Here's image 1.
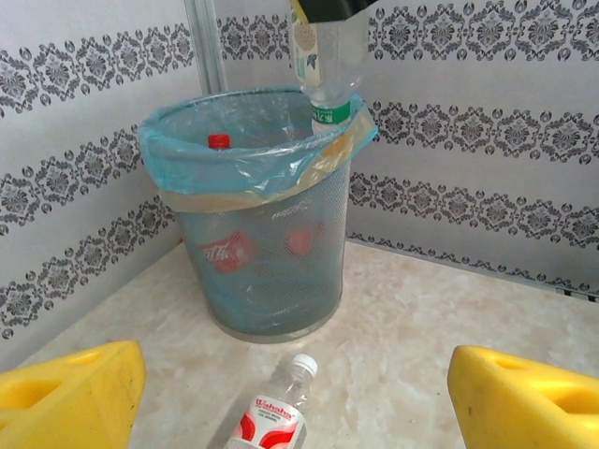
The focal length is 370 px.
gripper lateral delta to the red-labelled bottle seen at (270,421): 23 mm to the left
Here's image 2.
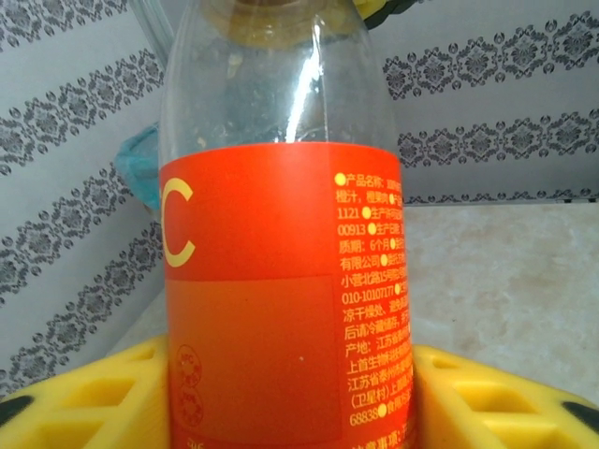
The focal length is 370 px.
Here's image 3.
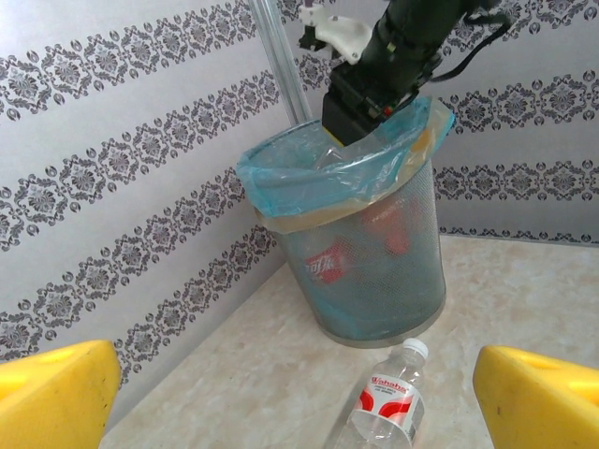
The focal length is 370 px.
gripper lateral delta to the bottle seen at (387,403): 94 mm to the right
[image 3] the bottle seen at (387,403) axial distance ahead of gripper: 188 mm
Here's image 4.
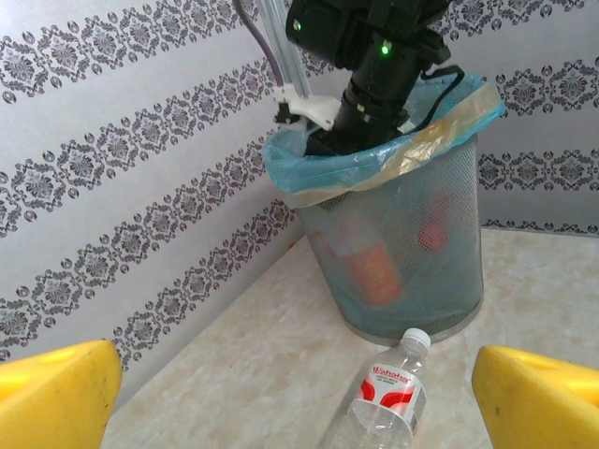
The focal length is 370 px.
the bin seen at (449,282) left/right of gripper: Right
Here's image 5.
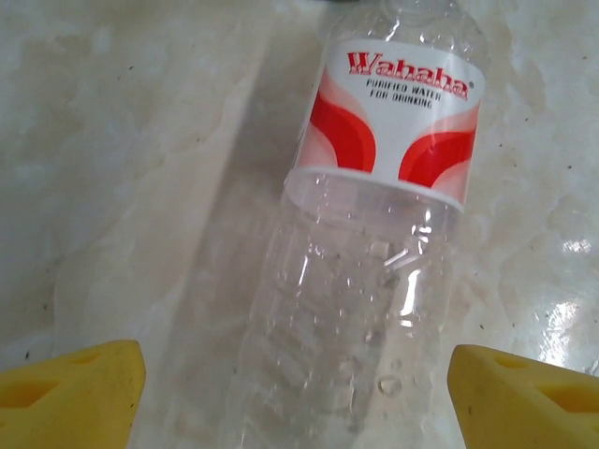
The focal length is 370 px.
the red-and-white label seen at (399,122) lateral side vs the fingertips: Right
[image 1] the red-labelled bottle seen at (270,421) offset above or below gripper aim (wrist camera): 245 mm down
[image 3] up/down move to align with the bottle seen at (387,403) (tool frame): 253 mm down
